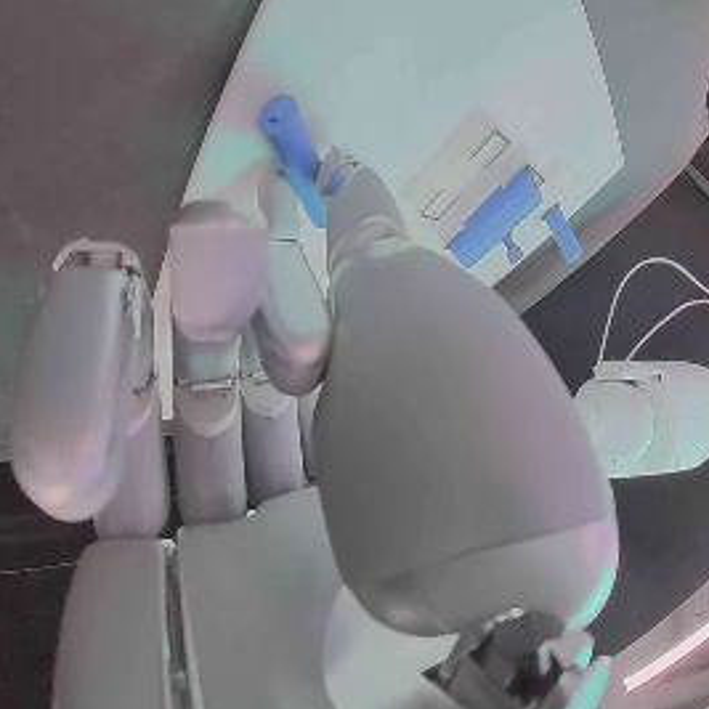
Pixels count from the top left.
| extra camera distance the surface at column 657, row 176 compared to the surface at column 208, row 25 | 34.8 centimetres |
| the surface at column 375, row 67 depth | 10.8 centimetres |
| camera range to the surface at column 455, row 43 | 11.1 centimetres |
